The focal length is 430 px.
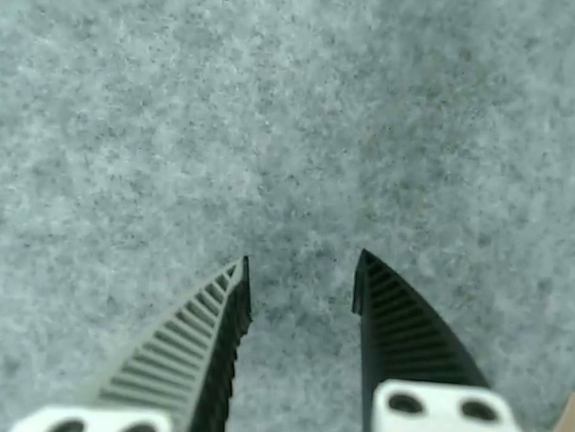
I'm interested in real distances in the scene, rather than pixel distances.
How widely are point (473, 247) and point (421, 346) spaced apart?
0.228ft

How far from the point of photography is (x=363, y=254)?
12.7cm

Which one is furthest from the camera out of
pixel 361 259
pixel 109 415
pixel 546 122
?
pixel 546 122

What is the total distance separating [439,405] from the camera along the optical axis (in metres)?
0.073

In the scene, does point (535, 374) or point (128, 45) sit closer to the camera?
point (128, 45)

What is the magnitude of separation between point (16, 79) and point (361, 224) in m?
0.111

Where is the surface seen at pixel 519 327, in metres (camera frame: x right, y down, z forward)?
(0.083, 0.040, 0.153)

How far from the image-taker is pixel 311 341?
0.140 meters

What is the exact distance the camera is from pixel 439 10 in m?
0.141

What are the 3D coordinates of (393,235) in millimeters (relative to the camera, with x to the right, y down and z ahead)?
(35, 7, 143)

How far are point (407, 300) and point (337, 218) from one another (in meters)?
0.041

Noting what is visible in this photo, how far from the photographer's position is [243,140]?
5.21 inches

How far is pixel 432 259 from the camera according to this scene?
146mm

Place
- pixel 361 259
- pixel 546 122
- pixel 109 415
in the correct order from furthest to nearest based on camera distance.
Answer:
pixel 546 122 → pixel 361 259 → pixel 109 415

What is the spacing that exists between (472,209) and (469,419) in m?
0.090

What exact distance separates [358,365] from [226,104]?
9.4 centimetres

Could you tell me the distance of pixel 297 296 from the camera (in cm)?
13.8

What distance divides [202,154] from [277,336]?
62 mm

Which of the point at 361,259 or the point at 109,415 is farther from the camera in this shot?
the point at 361,259

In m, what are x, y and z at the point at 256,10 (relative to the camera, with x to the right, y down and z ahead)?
(-0.009, -0.063, 0.132)

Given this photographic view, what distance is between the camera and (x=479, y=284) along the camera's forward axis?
14.9 centimetres

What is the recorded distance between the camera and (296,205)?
136 mm

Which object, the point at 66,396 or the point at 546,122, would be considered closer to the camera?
the point at 66,396
